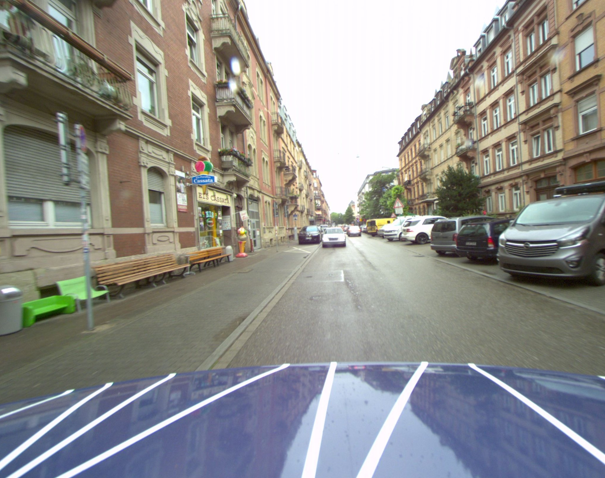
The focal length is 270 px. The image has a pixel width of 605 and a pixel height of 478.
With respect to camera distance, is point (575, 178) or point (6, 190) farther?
point (575, 178)

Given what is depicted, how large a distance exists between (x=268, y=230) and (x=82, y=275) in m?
16.1

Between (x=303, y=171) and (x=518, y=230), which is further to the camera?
(x=303, y=171)

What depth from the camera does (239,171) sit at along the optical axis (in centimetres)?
1456

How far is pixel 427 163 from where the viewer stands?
3870 cm

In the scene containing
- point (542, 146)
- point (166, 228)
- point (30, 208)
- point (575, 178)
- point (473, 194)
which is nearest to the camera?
point (30, 208)

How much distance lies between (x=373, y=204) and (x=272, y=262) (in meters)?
47.8

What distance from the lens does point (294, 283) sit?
8177 mm

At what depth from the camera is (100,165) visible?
7230 mm

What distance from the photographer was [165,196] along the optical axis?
9.82 meters

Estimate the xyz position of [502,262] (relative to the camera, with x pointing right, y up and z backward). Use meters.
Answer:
(4.75, -0.57, -5.83)

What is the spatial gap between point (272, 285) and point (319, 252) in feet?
29.5

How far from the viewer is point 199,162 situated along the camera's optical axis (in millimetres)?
10719

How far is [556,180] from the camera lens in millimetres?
16987

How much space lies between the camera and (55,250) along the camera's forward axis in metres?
6.15

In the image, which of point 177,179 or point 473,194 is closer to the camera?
point 177,179

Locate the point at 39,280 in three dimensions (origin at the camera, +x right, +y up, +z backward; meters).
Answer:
(-4.89, -0.76, -5.77)

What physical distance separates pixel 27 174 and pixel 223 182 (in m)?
8.61

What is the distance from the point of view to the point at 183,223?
10598mm

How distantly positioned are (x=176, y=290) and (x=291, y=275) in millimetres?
3473

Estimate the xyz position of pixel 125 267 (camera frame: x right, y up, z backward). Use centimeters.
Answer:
(-452, -72, -764)

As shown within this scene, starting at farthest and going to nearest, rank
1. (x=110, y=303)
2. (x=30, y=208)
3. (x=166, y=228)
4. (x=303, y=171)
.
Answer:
1. (x=303, y=171)
2. (x=166, y=228)
3. (x=110, y=303)
4. (x=30, y=208)

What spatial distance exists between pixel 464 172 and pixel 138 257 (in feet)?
99.1
